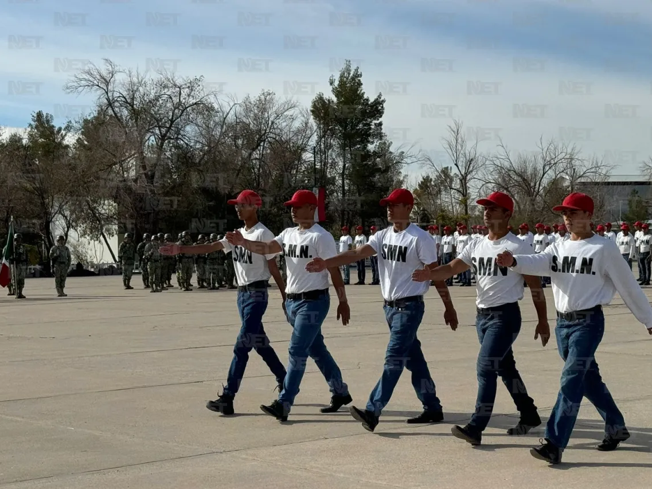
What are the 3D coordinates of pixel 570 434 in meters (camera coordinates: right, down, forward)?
(1.84, 1.42, 6.80)

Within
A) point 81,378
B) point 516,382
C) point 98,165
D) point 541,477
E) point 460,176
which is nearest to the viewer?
point 541,477

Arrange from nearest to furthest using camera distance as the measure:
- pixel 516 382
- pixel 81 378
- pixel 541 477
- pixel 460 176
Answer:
pixel 541 477 < pixel 516 382 < pixel 81 378 < pixel 460 176

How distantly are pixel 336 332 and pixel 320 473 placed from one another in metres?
8.82

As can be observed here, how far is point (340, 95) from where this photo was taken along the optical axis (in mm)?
68435

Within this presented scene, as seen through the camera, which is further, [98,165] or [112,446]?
[98,165]

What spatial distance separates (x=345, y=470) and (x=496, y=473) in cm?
102

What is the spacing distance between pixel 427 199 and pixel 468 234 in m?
42.9

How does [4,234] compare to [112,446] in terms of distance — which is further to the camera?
[4,234]

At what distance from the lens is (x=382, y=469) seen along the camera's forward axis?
20.5ft

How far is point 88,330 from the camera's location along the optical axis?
15853 millimetres

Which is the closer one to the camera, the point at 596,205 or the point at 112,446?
the point at 112,446

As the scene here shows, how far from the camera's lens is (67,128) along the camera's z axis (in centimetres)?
6598

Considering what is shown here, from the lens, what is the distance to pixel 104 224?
51.2m

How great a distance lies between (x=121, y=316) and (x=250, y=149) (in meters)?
38.3

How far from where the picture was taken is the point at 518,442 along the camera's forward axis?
7087 mm

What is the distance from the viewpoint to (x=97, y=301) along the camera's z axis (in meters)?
24.3

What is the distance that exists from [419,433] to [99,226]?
45.8 m

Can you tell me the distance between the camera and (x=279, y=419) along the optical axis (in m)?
7.92

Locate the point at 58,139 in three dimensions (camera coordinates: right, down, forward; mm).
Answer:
(-20765, -8199, 70609)

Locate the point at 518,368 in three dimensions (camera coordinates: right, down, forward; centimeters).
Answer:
(227, 146, 1071)

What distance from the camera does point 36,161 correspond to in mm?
57979

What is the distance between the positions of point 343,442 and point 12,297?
2271 centimetres
